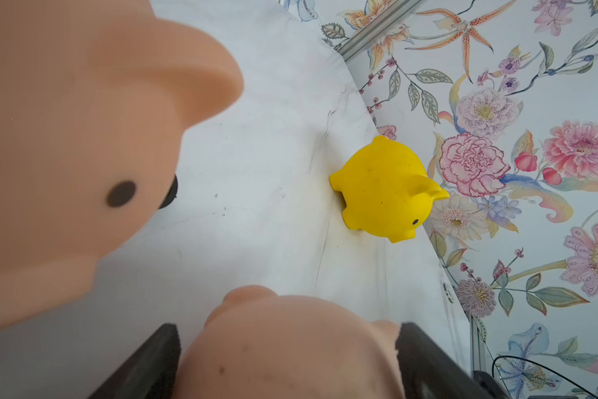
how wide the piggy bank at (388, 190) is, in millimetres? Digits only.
110
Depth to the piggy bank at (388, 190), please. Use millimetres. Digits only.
298
